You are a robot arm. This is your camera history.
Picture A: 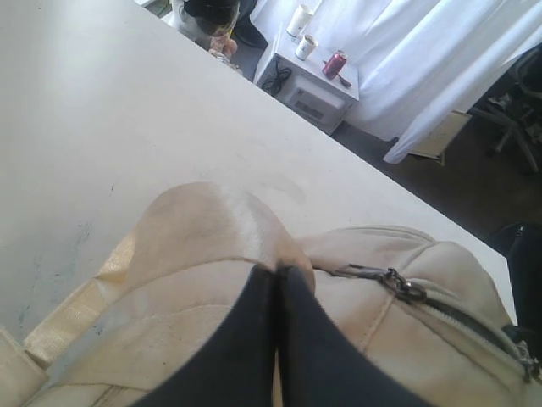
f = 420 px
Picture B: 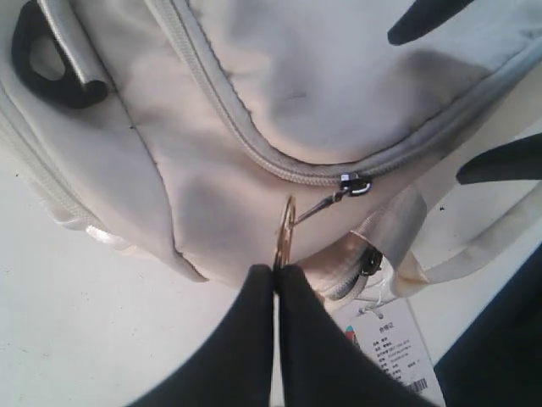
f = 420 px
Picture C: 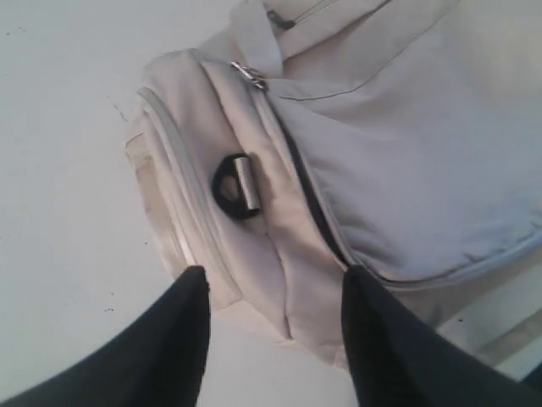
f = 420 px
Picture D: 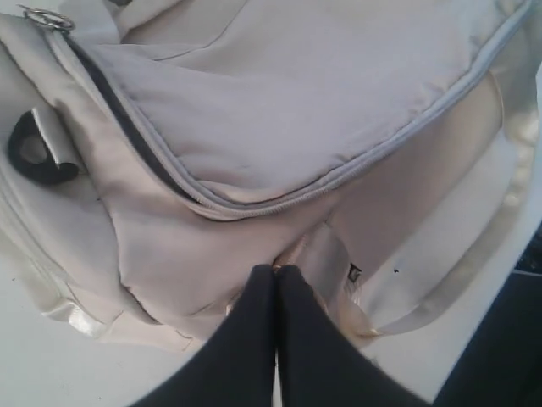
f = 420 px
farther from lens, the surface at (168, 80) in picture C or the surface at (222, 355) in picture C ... surface at (222, 355) in picture C
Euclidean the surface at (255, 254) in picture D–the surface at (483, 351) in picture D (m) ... 0.24
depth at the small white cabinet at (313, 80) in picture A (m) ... 2.37
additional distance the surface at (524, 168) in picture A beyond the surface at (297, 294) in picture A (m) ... 3.70
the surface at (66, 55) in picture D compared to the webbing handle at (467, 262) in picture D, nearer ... surface at (66, 55) in picture D
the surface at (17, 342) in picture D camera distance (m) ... 0.36
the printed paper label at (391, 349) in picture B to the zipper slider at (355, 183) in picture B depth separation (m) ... 0.15
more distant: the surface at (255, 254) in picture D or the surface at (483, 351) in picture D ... surface at (483, 351) in picture D
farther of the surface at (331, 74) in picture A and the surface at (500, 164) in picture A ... surface at (500, 164) in picture A
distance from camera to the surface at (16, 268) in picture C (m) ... 0.47
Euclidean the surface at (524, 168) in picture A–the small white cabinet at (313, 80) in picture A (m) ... 2.53
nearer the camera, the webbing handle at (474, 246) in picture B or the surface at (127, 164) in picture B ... surface at (127, 164) in picture B
